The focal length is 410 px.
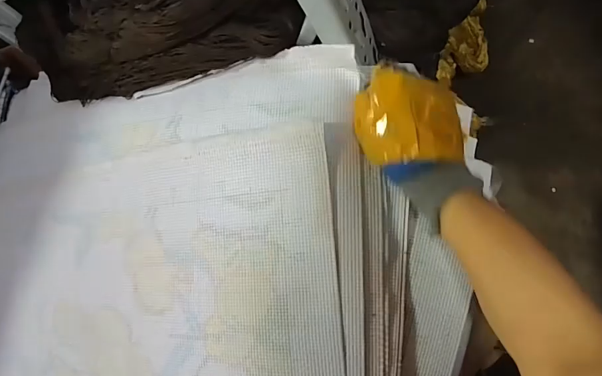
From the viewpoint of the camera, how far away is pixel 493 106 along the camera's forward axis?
3.663 feet

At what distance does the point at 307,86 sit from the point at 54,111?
1.207 feet

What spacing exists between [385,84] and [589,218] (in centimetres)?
95.3

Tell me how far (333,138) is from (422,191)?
0.092 meters

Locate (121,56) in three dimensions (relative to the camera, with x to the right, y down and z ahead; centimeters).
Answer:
(-19.8, -13.8, 39.7)

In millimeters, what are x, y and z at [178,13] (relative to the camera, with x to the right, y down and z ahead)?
(-117, -156, 339)

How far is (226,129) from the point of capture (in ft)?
1.237

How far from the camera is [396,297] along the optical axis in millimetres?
319

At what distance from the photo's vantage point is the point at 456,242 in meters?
0.275

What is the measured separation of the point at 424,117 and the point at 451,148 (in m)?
0.031

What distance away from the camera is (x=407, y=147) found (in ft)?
0.965

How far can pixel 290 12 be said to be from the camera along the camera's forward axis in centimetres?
35.7

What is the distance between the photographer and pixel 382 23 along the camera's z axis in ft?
1.235

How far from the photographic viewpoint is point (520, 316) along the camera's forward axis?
0.776 feet

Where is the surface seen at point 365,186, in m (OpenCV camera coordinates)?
(0.054, -0.002, 0.337)

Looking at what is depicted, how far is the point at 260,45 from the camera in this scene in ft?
1.227
